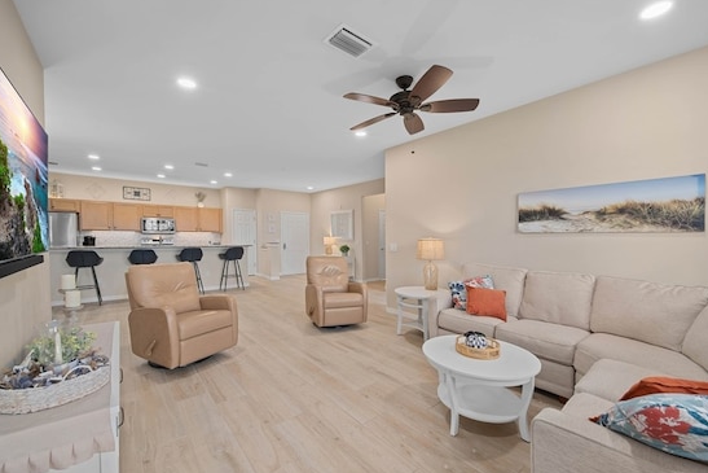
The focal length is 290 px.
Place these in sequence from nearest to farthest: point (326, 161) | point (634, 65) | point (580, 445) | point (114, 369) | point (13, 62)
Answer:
point (580, 445), point (114, 369), point (13, 62), point (634, 65), point (326, 161)

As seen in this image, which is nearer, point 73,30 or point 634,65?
point 73,30

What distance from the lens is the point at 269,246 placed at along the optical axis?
826cm

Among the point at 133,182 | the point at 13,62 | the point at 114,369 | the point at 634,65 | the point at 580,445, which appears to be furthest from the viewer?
the point at 133,182

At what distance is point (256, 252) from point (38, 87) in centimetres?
652

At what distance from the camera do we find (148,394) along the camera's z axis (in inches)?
89.4

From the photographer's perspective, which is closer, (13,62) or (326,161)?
(13,62)

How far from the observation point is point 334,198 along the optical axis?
8357 mm

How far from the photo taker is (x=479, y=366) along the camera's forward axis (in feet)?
5.85

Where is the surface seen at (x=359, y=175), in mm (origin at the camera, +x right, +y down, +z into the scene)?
(120, -1384, 6693)

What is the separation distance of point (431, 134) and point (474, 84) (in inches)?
50.7

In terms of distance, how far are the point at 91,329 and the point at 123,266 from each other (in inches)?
173

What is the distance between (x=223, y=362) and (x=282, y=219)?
6.04m

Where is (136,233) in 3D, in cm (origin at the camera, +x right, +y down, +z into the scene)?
(-548, -4, 721)

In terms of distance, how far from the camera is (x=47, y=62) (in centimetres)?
233

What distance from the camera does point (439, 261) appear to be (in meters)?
4.01

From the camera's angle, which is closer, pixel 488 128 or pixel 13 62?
pixel 13 62

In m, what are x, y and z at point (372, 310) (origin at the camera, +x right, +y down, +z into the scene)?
(0.32, 1.30, 4.94)

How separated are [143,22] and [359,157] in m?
3.57

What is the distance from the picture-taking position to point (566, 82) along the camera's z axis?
272 cm

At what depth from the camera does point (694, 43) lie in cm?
220

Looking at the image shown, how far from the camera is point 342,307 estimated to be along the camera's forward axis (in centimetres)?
378

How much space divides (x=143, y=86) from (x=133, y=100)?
0.41m
